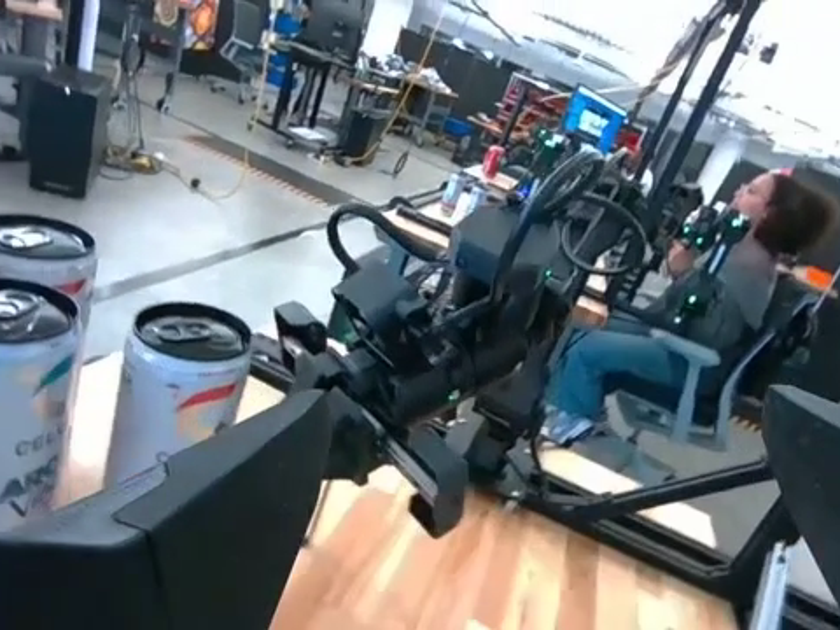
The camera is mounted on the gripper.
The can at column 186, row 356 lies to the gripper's left.
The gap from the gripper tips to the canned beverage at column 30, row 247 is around 31 centimetres.
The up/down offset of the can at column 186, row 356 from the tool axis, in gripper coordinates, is 5 centimetres down.
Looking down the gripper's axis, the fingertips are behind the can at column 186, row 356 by 15 centimetres.
